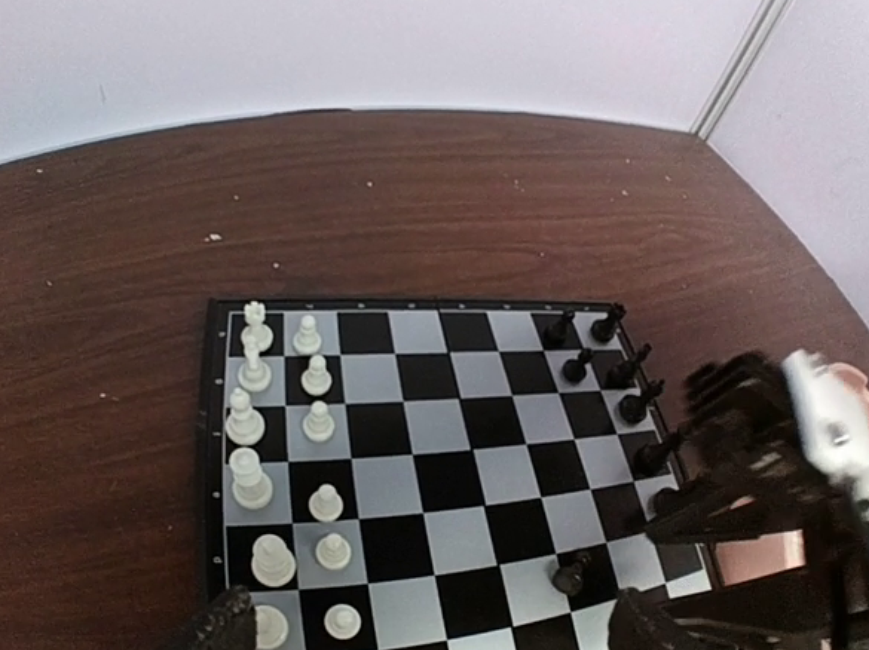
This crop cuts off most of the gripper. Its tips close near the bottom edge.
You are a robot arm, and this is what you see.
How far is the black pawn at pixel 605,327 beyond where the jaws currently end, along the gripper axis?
9.7 in
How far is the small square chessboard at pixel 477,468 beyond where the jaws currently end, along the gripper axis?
5.8 in
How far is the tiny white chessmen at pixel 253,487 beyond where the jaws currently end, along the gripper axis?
4.1 in
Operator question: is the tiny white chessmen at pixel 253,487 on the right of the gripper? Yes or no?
no
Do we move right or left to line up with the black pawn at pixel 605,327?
right
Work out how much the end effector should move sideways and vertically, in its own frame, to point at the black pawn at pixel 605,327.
right 4.6 in, then down 1.1 in
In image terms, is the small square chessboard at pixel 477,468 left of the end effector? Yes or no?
no
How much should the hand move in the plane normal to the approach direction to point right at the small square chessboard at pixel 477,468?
right 0.9 in, then down 2.8 in
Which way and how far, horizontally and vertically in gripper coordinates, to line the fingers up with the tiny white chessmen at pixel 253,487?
left 3.2 in, then down 2.0 in
